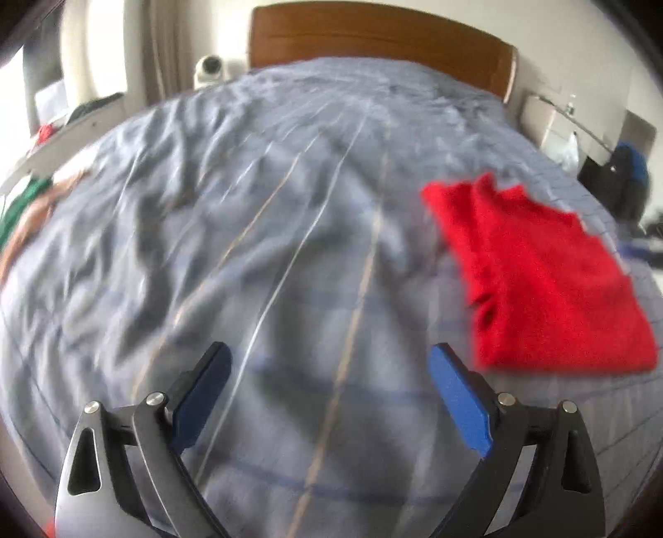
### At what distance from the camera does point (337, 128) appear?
366mm

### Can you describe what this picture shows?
A gripper is held over a bed with a grey-blue striped cover, with a folded red piece of fabric lying on the right and a wooden headboard at the far end.

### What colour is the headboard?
Brown

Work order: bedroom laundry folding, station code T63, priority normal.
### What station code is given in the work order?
T63

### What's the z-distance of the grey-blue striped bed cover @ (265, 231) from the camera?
187mm

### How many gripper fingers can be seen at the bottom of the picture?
There are two gripper fingers.

